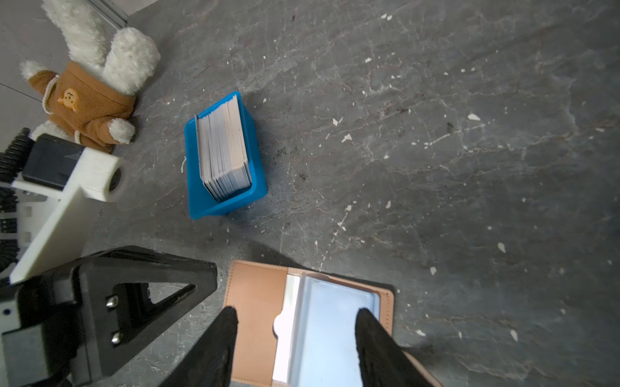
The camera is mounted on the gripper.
Input: To shift the view from the sleeves located at column 335, row 328 toward the credit cards located at column 223, row 151, should the camera pan right or left?
[A] right
[B] left
Output: B
Input: Someone meant to say 'the left one' of the sleeves located at column 335, row 328 and the credit cards located at column 223, row 151, as the camera sees them, but said 'the right one' by mistake. Which did they intend, the credit cards located at column 223, row 151 or the sleeves located at column 335, row 328?
[A] the sleeves
[B] the credit cards
Output: B
